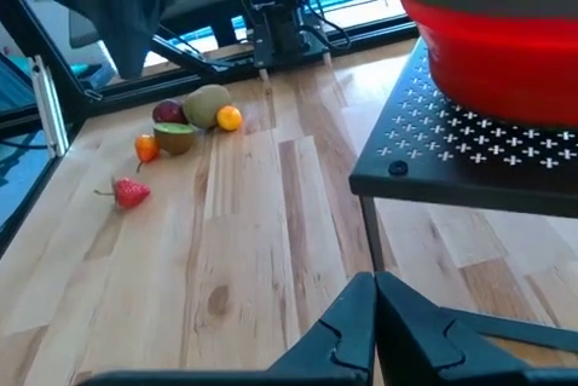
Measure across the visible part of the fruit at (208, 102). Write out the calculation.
Actual size ≈ 6.9 cm
Edge pixels: (189, 122), (224, 87)
Size in the image = √((224 − 189)² + (122 − 87)²) = 49 px
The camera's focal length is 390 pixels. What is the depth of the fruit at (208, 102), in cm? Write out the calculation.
Distance from the camera = focal length × actual size ÷ size in the image = 390 × 6.9 ÷ 49 = 54.9 cm
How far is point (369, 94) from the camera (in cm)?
54.1
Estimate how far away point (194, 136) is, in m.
0.507
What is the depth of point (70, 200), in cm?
47.9
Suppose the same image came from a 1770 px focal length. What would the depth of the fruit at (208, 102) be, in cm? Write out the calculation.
Distance from the camera = focal length × actual size ÷ size in the image = 1770 × 6.9 ÷ 49 = 249.2 cm
